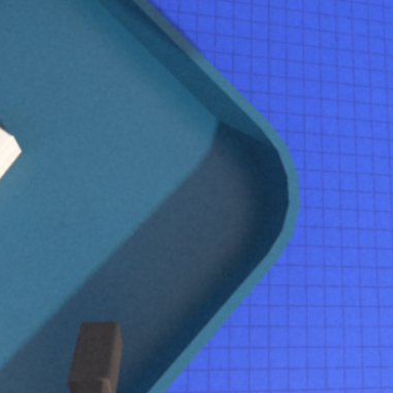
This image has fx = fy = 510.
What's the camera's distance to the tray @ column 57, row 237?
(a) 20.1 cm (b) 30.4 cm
(a) 20.1 cm
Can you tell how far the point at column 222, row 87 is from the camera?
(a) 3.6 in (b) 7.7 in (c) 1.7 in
(b) 7.7 in
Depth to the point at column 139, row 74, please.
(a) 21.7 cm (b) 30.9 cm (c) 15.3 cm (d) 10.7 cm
(a) 21.7 cm
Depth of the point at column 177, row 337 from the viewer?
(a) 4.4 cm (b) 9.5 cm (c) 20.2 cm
(c) 20.2 cm
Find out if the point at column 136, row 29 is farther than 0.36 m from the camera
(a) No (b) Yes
(a) No
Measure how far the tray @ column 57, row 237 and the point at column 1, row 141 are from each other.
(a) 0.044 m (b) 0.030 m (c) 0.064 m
(a) 0.044 m
